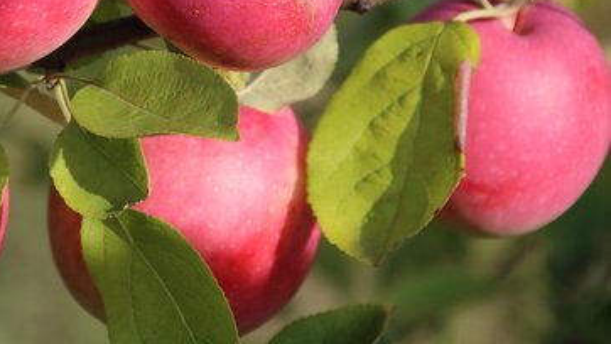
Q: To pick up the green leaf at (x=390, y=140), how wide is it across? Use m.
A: Roughly 0.042 meters
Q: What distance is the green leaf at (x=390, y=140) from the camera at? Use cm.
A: Roughly 52.9 centimeters
